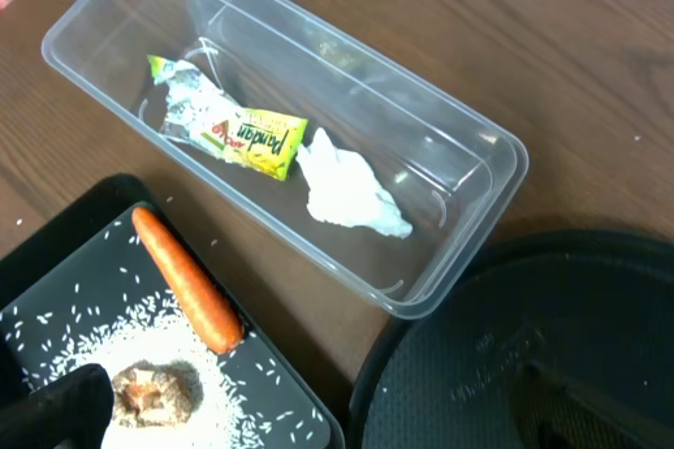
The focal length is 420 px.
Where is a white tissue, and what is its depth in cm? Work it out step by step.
Location: (350, 202)
Endpoints: (315, 218), (373, 174)
Span in pixels = √((373 - 315)² + (218 - 174)²) = 73 px
True span ≈ 5.6 cm
Distance = focal length · true span / span in pixels = 420 · 5.6 / 73 = 32.2 cm
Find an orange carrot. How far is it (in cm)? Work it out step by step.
Location: (214, 320)
Endpoints: (171, 288), (198, 268)
Span in pixels = √((198 - 171)² + (288 - 268)²) = 34 px
True span ≈ 2.6 cm
Distance = focal length · true span / span in pixels = 420 · 2.6 / 34 = 32.1 cm
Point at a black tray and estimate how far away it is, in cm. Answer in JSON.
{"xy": [26, 281], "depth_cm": 33.8}
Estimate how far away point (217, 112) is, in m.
0.35
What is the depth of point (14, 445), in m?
0.07
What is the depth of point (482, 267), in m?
0.32
